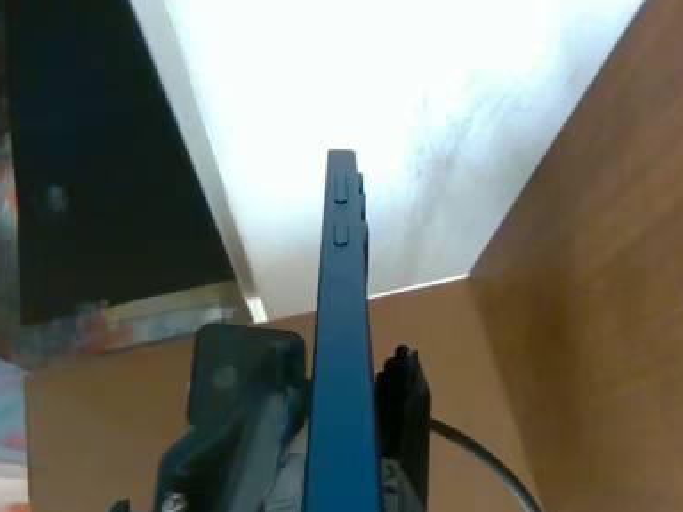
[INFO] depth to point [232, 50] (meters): 0.42
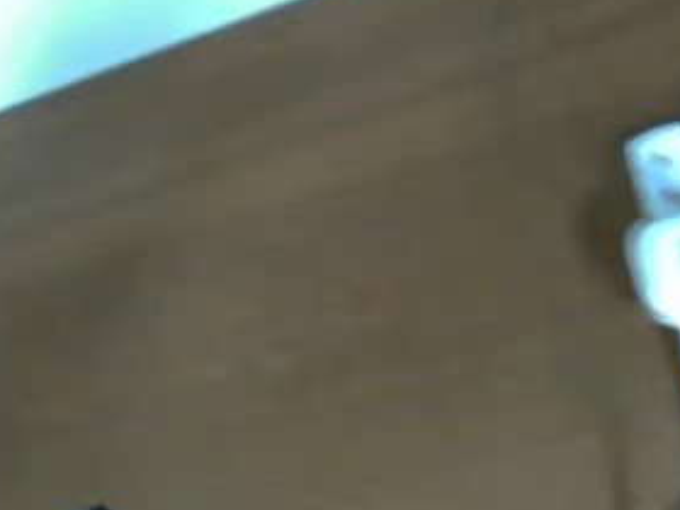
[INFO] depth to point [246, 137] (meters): 0.54
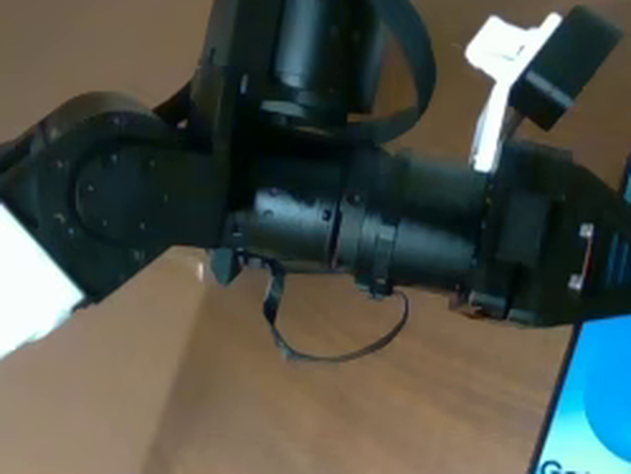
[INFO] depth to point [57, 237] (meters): 0.30
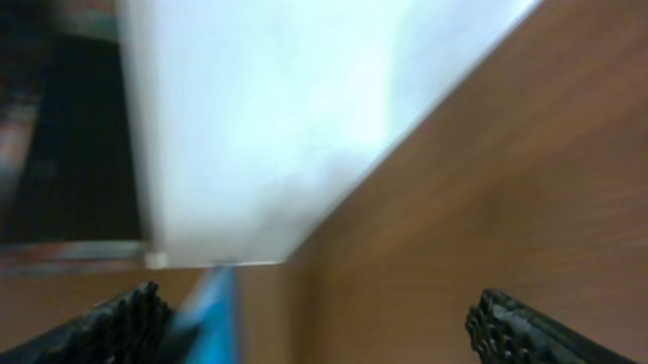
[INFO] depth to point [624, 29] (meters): 0.28
